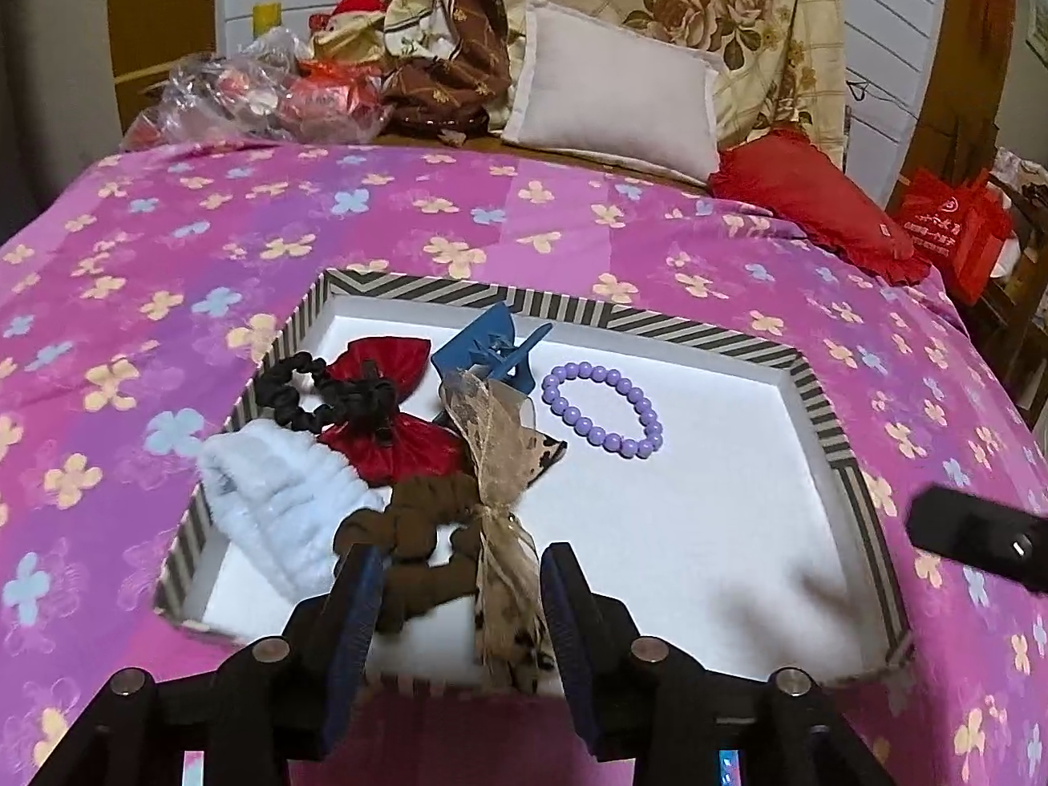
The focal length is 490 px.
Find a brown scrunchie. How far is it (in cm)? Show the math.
Pixel: (420, 504)
Endpoints: (393, 491), (447, 602)
Apparent span = √((447 - 393)² + (602 - 491)²) = 123 px
Real span ≈ 5.0 cm
Distance from the camera = focal length · real span / apparent span = 490 · 5.0 / 123 = 19.9 cm
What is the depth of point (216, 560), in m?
0.188
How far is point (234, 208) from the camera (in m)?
0.446
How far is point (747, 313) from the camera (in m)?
0.381
